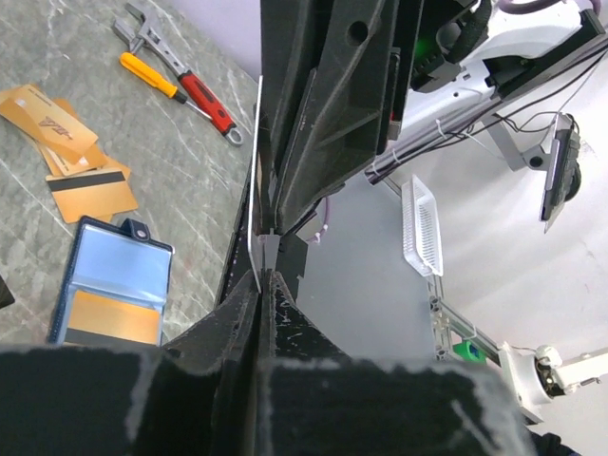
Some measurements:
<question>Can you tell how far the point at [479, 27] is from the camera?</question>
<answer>roughly 311 millimetres</answer>
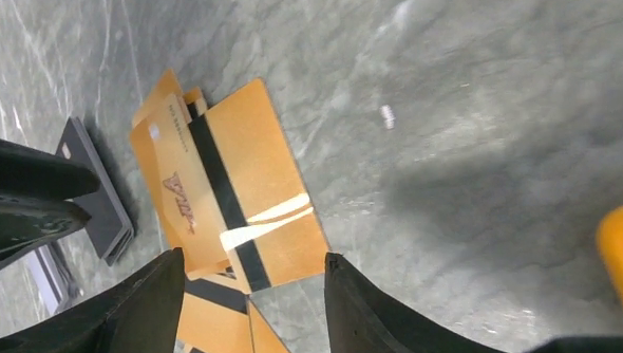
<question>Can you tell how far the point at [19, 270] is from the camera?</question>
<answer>roughly 479 millimetres</answer>
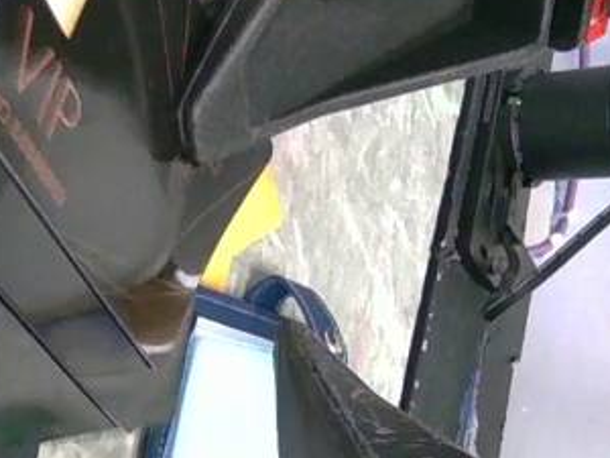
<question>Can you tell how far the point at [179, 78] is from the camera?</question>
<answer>roughly 153 millimetres</answer>
